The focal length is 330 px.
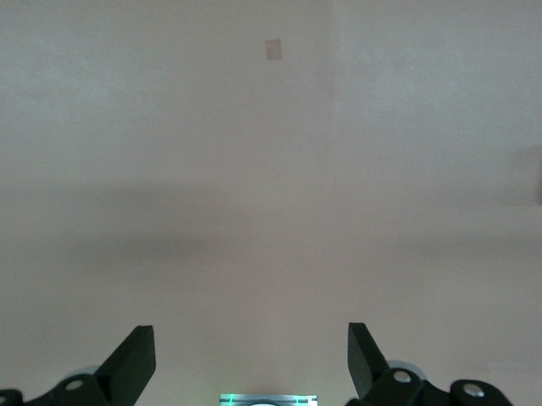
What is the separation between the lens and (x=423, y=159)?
1.781 feet

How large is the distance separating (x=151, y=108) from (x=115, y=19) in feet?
0.45

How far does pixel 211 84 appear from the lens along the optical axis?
514 millimetres

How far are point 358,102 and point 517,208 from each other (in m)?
0.34

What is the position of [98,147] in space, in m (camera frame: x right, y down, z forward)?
(-0.287, -0.097, 0.535)

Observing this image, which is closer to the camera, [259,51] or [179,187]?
[259,51]

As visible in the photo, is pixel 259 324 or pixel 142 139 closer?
pixel 142 139

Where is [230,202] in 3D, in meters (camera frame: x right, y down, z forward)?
(-0.073, -0.007, 0.557)

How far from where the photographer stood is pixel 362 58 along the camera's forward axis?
1.663 ft

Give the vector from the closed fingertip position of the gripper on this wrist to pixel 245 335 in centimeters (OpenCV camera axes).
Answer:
(-4.3, 18.0, 45.1)

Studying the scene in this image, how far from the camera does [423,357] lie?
2.061ft

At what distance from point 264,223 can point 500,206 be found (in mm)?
409

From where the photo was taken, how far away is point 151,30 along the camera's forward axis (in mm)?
495

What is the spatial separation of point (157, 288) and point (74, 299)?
15.4 centimetres

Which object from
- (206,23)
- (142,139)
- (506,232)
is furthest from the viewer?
(506,232)

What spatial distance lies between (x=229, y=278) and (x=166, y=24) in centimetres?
42.5

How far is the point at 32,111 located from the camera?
1.710 ft

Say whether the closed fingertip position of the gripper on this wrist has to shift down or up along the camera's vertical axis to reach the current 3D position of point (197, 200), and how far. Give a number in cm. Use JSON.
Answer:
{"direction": "up", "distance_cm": 7.3}

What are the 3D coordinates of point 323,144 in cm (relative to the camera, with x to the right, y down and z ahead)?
(8.2, -10.2, 53.6)

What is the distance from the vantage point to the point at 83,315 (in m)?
0.60

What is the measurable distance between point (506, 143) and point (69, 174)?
0.73 meters

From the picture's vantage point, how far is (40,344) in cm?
61.7

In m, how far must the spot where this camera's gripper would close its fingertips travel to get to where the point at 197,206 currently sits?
0.42

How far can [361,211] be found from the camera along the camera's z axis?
0.56 meters

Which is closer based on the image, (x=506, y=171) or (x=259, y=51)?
(x=259, y=51)

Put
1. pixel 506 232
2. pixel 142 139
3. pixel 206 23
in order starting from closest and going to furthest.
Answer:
pixel 206 23 < pixel 142 139 < pixel 506 232

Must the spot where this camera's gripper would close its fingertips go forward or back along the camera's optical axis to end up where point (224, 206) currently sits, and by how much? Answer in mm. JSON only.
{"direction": "forward", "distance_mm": 395}
